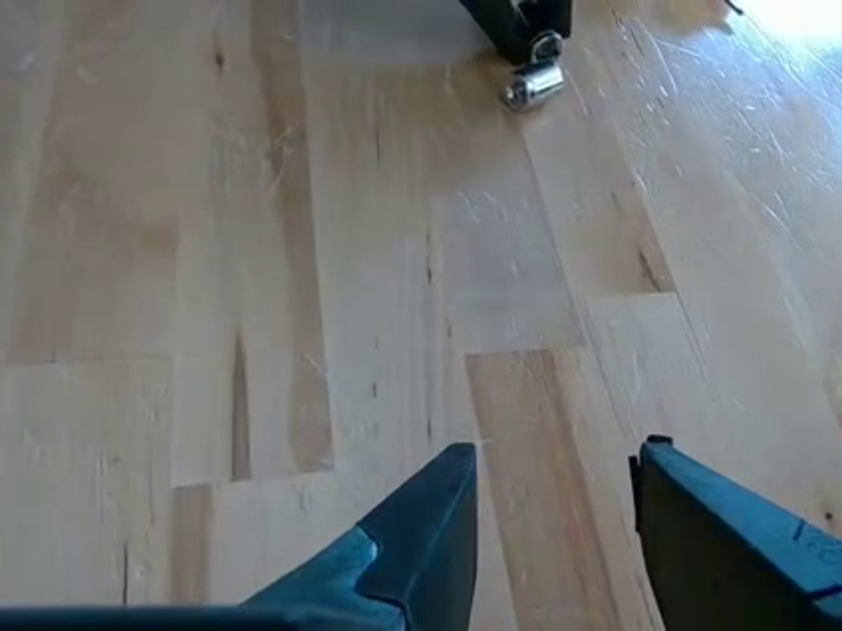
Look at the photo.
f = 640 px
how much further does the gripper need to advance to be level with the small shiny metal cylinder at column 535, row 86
About 204mm.
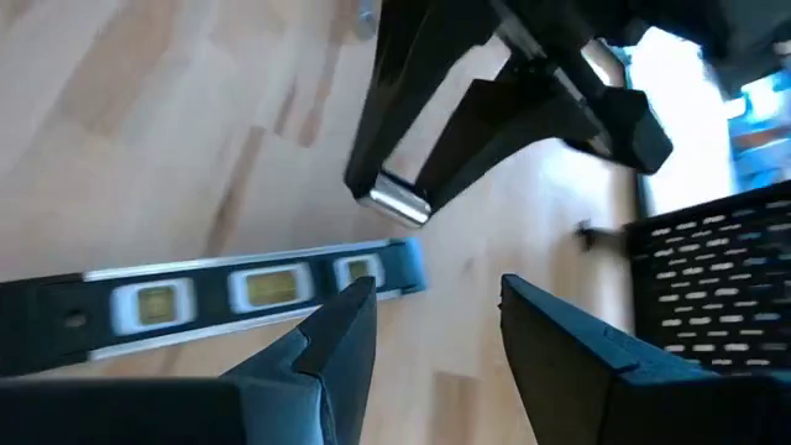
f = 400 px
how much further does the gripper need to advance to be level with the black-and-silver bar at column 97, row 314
About 56mm.
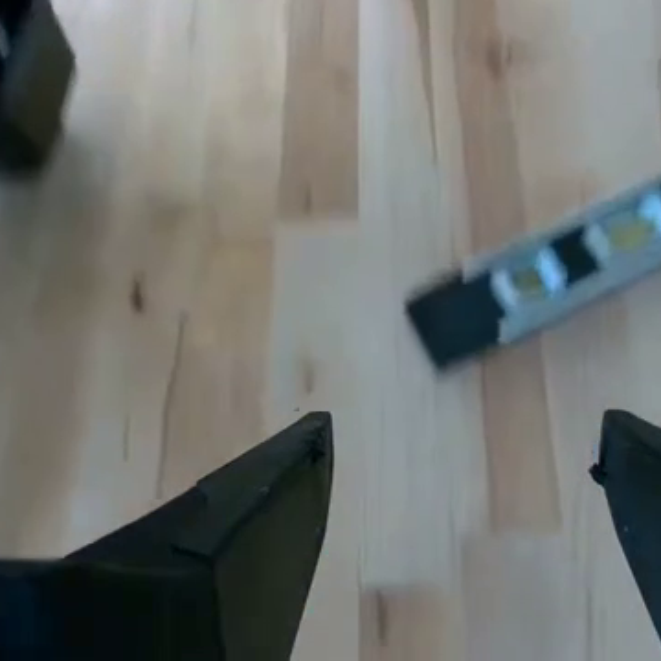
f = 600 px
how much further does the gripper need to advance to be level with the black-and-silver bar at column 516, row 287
About 175mm.
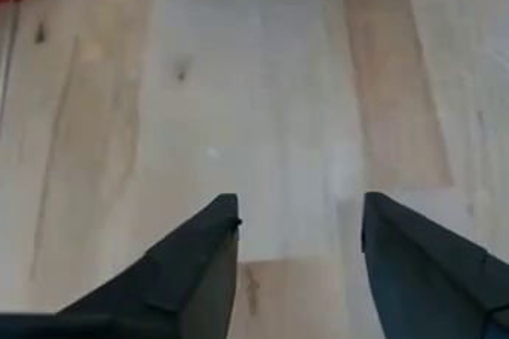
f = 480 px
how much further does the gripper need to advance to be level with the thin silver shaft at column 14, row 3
About 209mm.
